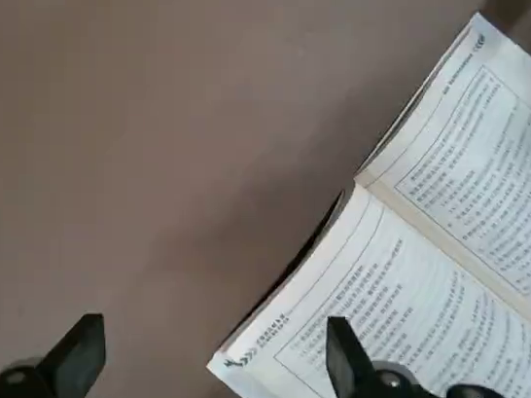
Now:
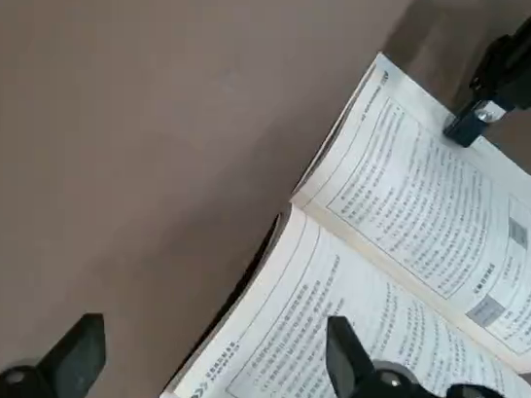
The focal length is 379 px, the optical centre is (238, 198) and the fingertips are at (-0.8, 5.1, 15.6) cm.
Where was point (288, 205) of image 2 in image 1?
[352, 183]
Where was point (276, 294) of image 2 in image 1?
[330, 273]
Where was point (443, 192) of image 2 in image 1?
out of view
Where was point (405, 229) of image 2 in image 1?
[482, 216]
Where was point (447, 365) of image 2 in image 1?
[516, 365]
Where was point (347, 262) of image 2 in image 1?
[411, 246]
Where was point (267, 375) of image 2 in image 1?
[315, 349]
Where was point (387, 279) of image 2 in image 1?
[455, 268]
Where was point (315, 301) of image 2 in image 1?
[370, 284]
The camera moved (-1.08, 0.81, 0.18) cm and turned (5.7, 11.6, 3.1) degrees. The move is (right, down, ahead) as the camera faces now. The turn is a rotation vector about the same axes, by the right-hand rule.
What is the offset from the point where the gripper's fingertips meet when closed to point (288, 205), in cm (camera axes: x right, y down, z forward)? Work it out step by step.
In image 1: (352, 183)
Lens distortion: small
Corrected for the turn = (352, 183) rotated by (-5.7, -11.6, -3.1) degrees = (272, 217)
Shift in x = 272 - 288 = -16 px
Pixels from centre = 272 - 238 = 34 px
Depth = (focal length × move right - pixels from centre × move ahead) / shift = (379 × (-1.08) - 34 × 0.18) / (-16) = (-409.32 - 6.12) / (-16) = -415.44 / (-16) = 26.0 cm
Right of the camera = (x - centre x) × depth / focal length = (288 - 238) × 26.0 / 379 = 3.4 cm
Down from the camera = (y - centre y) × depth / focal length = (205 - 198) × 26.0 / 379 = 0.5 cm
From the fingertips = (right, down, depth) - fingertips = (3.4, 0.5, 26.0) - (-0.8, 5.1, 15.6) = (4.2, -4.6, 10.4) cm
Would closing now pinch that exact spot? no
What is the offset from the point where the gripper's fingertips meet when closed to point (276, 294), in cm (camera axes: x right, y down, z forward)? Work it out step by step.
In image 1: (330, 273)
Lens distortion: small
Corrected for the turn = (330, 273) rotated by (-5.7, -11.6, -3.1) degrees = (258, 307)
Shift in x = 258 - 276 = -18 px
Pixels from centre = 258 - 238 = 20 px
Depth = (focal length × move right - pixels from centre × move ahead) / shift = (379 × (-1.08) - 20 × 0.18) / (-18) = (-409.32 - 3.6) / (-18) = -412.92 / (-18) = 22.9 cm
Right of the camera = (x - centre x) × depth / focal length = (276 - 238) × 22.9 / 379 = 2.3 cm
Down from the camera = (y - centre y) × depth / focal length = (294 - 198) × 22.9 / 379 = 5.8 cm
From the fingertips = (right, down, depth) - fingertips = (2.3, 5.8, 22.9) - (-0.8, 5.1, 15.6) = (3.1, 0.7, 7.3) cm
Would closing now pinch that exact spot? no
